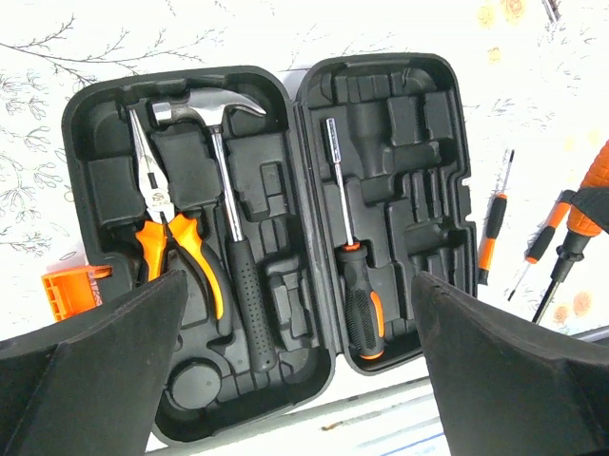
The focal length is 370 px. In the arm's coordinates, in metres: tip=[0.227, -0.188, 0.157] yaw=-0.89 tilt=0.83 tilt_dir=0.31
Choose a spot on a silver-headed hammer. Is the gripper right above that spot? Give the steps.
Silver-headed hammer: at (227, 187)
Spot straight below the gripper: (233, 240)
Offset right in the picture ≈ -0.005 m
Offset up in the picture ≈ 0.037 m
Picture right, in the arm's axes = (cos(yaw), sin(yaw)) = (cos(-0.89), sin(-0.89)) = (0.629, -0.777)
Picture up, in the arm's axes = (-sin(yaw), cos(yaw)) = (0.777, 0.629)
Move = offset right × picture right + offset up × picture up = -0.005 × (0.629, -0.777) + 0.037 × (0.777, 0.629) = (0.026, 0.027) m
Goal = tip + move = (0.227, -0.188) + (0.026, 0.027) = (0.253, -0.161) m
Distance to move = √(0.026² + 0.027²) = 0.037 m
Lined up (within 0.02 m)? 0.037 ≥ 0.02, so no
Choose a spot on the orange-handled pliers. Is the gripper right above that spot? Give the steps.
Orange-handled pliers: at (157, 223)
Spot straight below the gripper: (233, 240)
Offset right in the picture ≈ -0.051 m
Offset up in the picture ≈ 0.013 m
Picture right, in the arm's axes = (cos(yaw), sin(yaw)) = (cos(-0.89), sin(-0.89)) = (0.629, -0.777)
Picture up, in the arm's axes = (-sin(yaw), cos(yaw)) = (0.777, 0.629)
Move = offset right × picture right + offset up × picture up = -0.051 × (0.629, -0.777) + 0.013 × (0.777, 0.629) = (-0.022, 0.048) m
Goal = tip + move = (0.227, -0.188) + (-0.022, 0.048) = (0.205, -0.140) m
Distance to move = √((-0.022)² + 0.048²) = 0.053 m
Lined up (within 0.02 m)? 0.053 ≥ 0.02, so no
